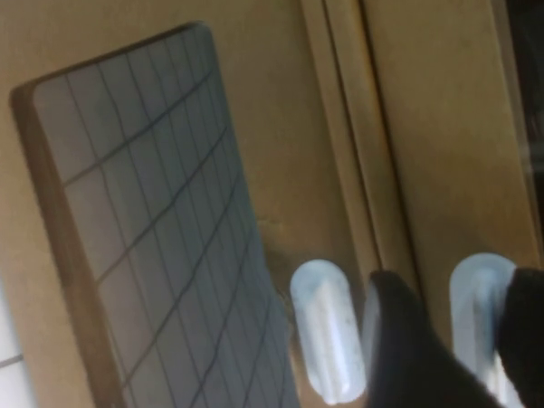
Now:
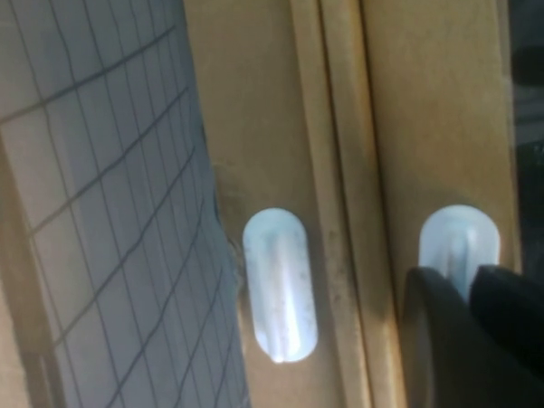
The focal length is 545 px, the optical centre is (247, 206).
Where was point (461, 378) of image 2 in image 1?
on the gripper
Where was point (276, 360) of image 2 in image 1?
[329, 402]
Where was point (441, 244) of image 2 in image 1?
[473, 289]
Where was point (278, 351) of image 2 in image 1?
[330, 393]
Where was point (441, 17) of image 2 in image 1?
[454, 86]
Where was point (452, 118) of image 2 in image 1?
[473, 174]
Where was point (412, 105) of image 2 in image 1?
[435, 163]
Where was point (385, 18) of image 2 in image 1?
[404, 90]
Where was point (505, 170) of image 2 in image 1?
[527, 218]
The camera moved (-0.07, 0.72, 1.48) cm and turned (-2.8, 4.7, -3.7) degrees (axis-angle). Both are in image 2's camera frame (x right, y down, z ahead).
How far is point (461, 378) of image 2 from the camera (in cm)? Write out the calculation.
Same point in image 1: it moves with the camera, so can't triangulate
Depth ≈ 7.4 cm
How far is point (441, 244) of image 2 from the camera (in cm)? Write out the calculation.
Same point in image 1: (473, 289)
Lens distortion: small
Corrected for the turn = (473, 289) rotated by (2.8, -4.7, 3.7) degrees = (416, 272)
Parallax in y = 272 − 244 = 28 px
Pixels from centre = 272 − 206 = 66 px
Depth = (focal length × move down − pixels from centre × move ahead) ÷ parallax = (545 × 0.72 − 66 × 1.48) ÷ 28 = (392.4 − 97.68) ÷ 28 = 294.72 ÷ 28 = 10.5 cm
